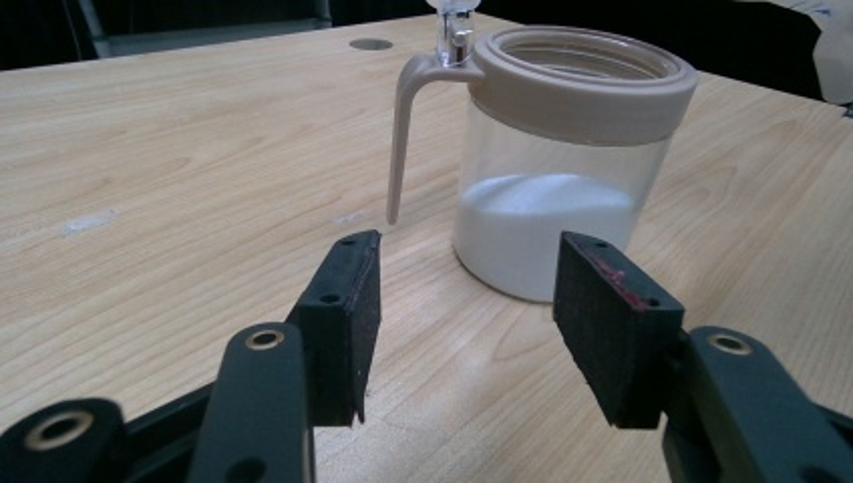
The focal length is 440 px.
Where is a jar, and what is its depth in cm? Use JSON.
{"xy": [564, 170], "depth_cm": 14.9}
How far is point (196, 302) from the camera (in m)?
0.17
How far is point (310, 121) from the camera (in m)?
0.32
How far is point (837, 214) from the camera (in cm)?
25.6
